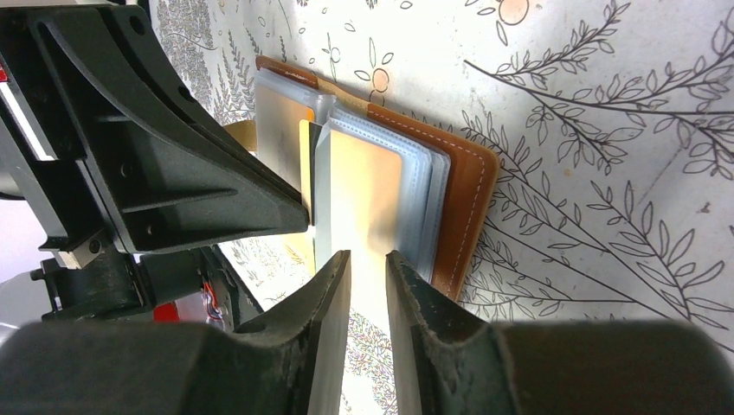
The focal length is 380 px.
Prompt: What's farther from the viewpoint: the spot at pixel x=146, y=146 or the spot at pixel x=247, y=367?
Response: The spot at pixel x=146, y=146

Prompt: The spot at pixel x=348, y=389 is how far from the camera?
Response: 24.1 cm

Prompt: Of the spot at pixel x=559, y=34 and the spot at pixel x=394, y=121, which lies nearer to the camera?
Response: The spot at pixel x=559, y=34

